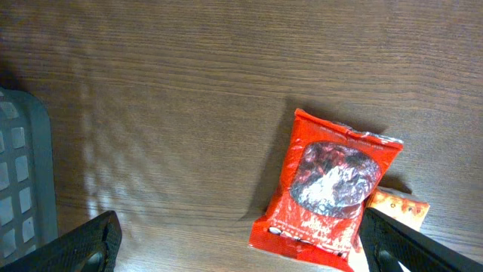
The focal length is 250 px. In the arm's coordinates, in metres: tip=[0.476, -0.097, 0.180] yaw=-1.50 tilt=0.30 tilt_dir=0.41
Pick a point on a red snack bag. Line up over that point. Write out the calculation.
Red snack bag: pixel (339, 158)
Spot straight below the gripper: (258, 137)
Offset right in the picture ≈ 0.082 m
Offset up in the picture ≈ -0.013 m
Picture right, in the arm's axes = (cos(yaw), sin(yaw)) = (cos(-1.50), sin(-1.50)) = (0.071, -0.997)
Picture up, in the arm's axes = (-sin(yaw), cos(yaw)) = (0.997, 0.071)
Move = offset right · picture right + offset up · picture up = 0.082 · (0.071, -0.997) + (-0.013) · (0.997, 0.071) = (-0.007, -0.083) m
New position = tip + move = (0.476, -0.097) + (-0.007, -0.083) = (0.469, -0.180) m
Distance to move = √((-0.007)² + (-0.083)²) = 0.083 m
Lined up to begin with (within 0.02 m)? 0.083 ≥ 0.02, so no
